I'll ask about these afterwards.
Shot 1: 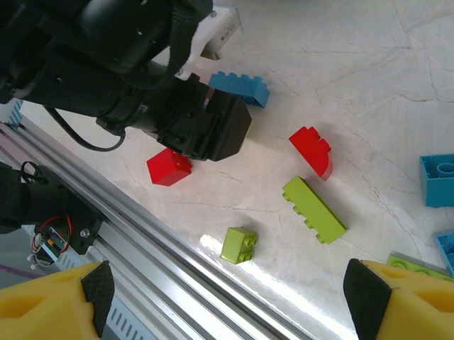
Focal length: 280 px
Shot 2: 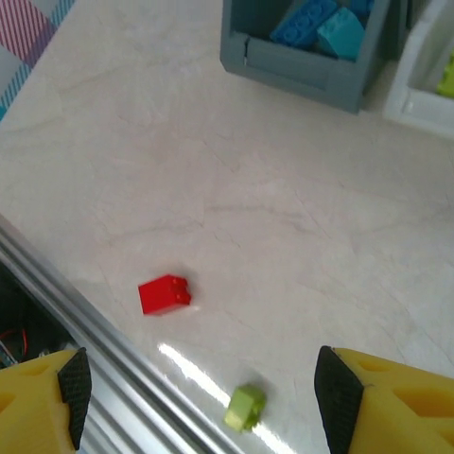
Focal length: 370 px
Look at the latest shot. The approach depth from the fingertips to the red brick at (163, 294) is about 23.3 cm.
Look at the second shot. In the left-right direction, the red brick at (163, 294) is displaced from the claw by 3.4 cm left.
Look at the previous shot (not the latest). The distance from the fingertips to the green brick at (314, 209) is 17.0 cm.
